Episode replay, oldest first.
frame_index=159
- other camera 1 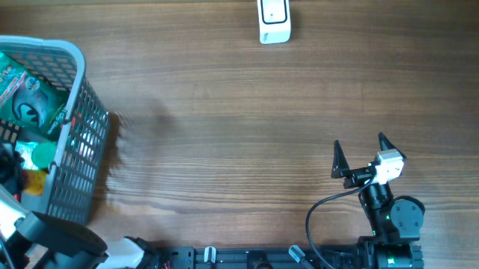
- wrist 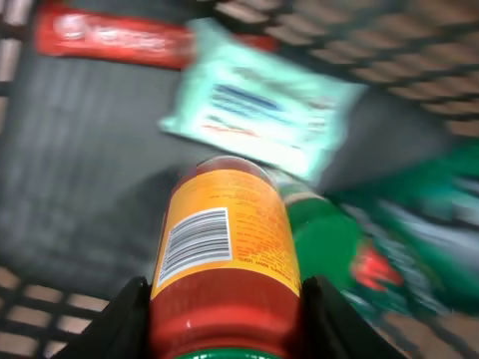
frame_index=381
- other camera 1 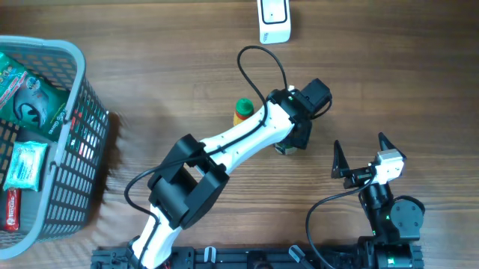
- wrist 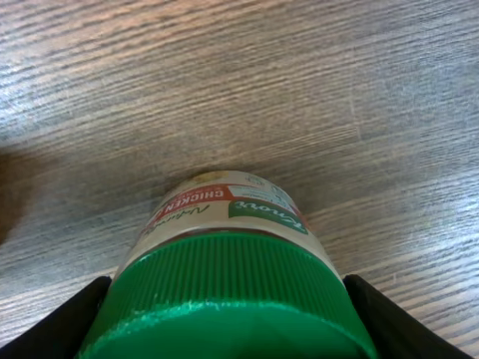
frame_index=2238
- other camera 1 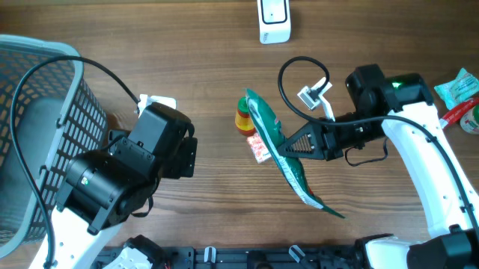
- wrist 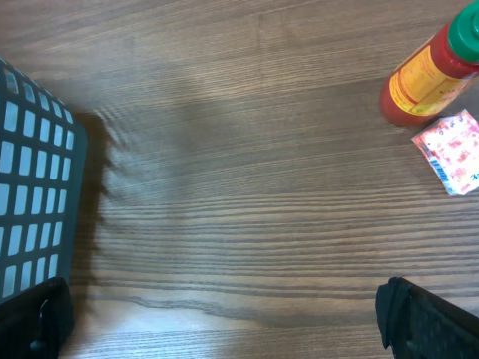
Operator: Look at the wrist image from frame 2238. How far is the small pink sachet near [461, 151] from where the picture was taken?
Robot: 12.9 in
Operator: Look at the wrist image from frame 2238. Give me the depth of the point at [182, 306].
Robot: 14.9 in
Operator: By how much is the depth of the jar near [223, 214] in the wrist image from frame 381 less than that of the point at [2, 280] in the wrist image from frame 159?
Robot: 5.5 in
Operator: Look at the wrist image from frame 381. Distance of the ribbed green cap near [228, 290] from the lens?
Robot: 2.2 in
